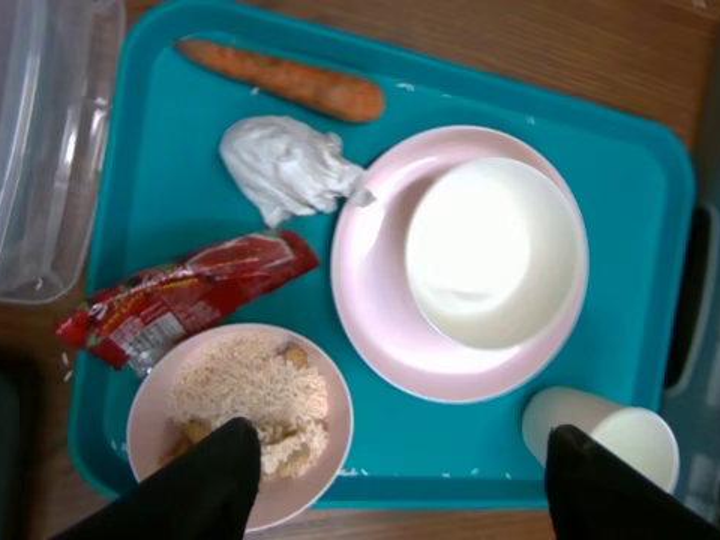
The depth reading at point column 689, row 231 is 37.0 cm.
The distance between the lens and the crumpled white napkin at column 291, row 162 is 27.5 cm.
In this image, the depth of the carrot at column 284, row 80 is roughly 29.5 cm.
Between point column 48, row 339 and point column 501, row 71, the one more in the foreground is point column 48, row 339.
